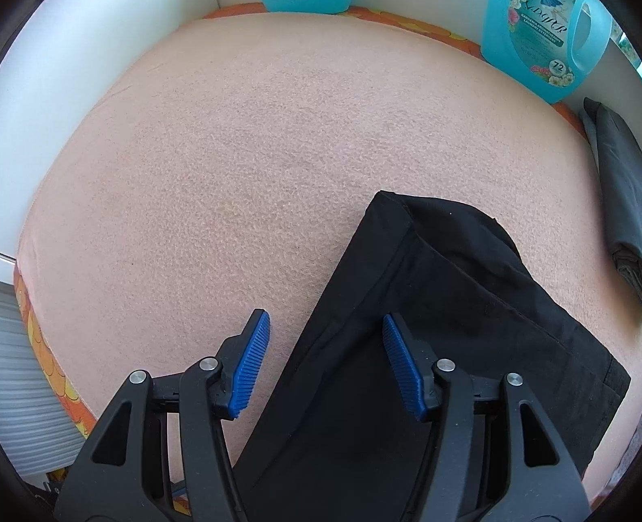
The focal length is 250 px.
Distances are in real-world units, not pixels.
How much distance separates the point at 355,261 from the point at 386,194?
0.042 meters

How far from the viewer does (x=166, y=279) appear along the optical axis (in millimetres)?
137

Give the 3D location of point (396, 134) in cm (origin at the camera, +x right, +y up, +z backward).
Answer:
(5.3, 8.8, -15.5)

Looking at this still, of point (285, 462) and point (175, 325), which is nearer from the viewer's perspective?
point (285, 462)

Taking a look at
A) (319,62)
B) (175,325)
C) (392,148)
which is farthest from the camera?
(319,62)

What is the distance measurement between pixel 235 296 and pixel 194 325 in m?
0.032

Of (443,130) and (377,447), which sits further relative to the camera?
(443,130)

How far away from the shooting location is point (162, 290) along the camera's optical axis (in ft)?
0.444

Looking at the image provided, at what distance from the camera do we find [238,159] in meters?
0.155

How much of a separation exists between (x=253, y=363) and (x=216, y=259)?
0.070m

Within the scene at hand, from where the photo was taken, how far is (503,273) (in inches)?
4.59

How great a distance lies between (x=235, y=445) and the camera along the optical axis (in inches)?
4.47

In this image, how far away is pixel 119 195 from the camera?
0.155 meters

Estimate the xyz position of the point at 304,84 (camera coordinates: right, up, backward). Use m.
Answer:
(-0.014, 0.146, -0.172)

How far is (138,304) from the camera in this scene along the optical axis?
133 millimetres

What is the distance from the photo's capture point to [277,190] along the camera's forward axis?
0.147 metres

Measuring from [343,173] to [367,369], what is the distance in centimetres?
11.3

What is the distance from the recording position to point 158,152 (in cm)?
16.3

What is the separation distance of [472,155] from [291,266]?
0.152 meters

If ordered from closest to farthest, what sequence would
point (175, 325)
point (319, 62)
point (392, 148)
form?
point (175, 325)
point (392, 148)
point (319, 62)

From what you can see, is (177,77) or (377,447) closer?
(377,447)

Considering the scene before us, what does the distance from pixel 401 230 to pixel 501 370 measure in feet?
0.345

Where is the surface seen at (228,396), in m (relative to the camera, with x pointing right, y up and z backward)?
(-0.029, -0.043, -0.067)
